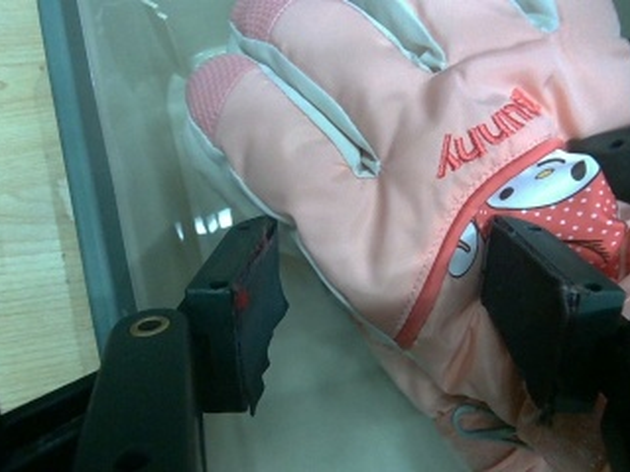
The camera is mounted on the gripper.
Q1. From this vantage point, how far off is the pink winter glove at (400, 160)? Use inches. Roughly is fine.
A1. 4 in.

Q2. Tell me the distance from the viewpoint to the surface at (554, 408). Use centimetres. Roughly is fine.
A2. 7 cm.

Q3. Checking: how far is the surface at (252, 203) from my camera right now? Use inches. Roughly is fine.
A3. 4 in.

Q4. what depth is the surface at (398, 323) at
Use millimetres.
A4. 95 mm.

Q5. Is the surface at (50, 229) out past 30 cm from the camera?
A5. No.

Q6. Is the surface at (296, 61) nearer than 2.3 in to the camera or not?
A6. No.

